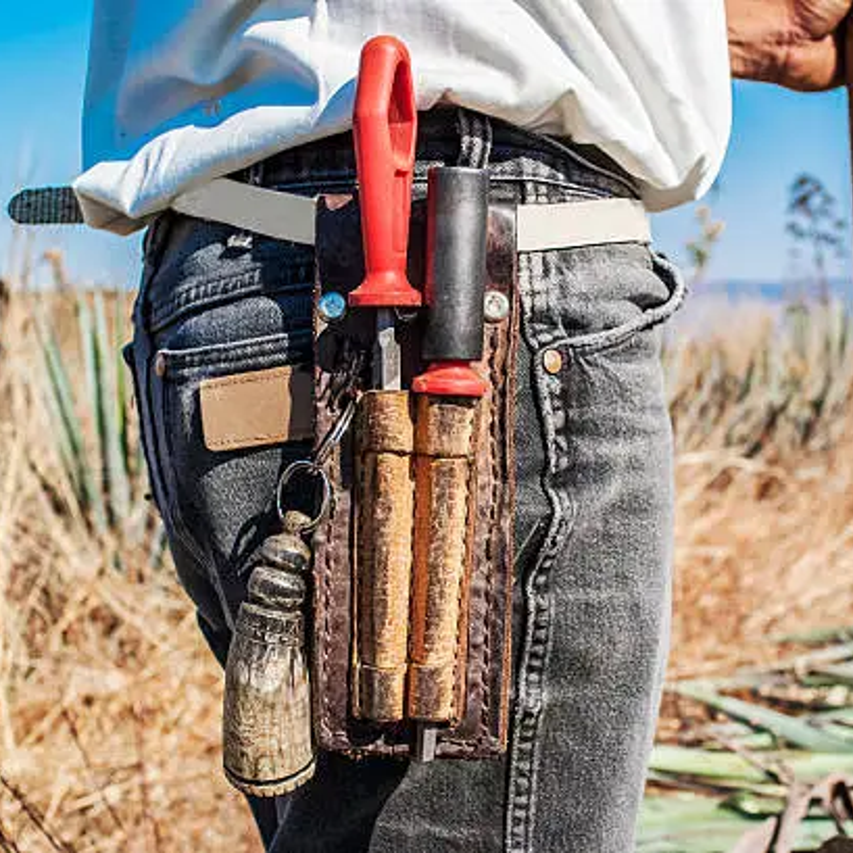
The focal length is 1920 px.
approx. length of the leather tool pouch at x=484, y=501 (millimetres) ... 276
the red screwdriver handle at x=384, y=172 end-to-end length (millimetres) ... 130
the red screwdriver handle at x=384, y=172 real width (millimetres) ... 27
